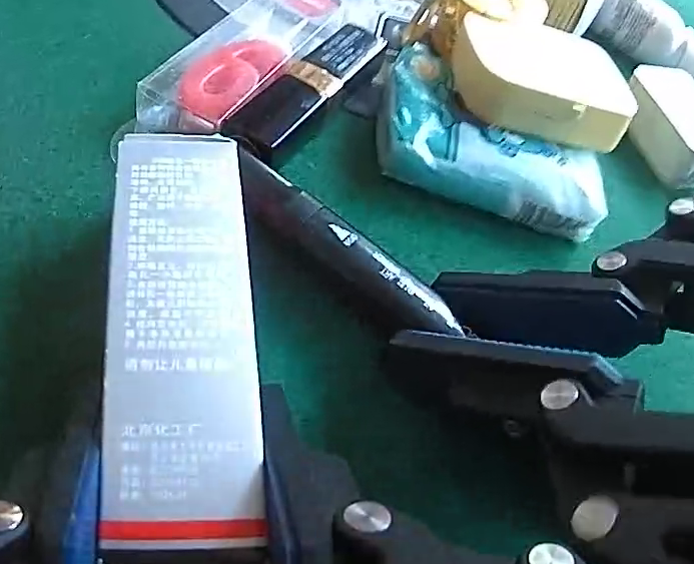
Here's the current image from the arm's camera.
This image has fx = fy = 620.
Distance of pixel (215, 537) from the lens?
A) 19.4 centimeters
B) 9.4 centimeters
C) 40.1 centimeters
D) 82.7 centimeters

B)

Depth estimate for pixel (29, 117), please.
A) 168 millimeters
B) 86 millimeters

A)

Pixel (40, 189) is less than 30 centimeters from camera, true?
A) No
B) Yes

B)

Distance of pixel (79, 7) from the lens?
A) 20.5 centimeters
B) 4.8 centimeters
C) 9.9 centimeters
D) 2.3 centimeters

A)

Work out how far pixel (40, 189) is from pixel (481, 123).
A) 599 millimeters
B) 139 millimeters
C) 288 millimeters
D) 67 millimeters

B)

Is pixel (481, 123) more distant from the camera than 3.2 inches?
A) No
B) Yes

B)

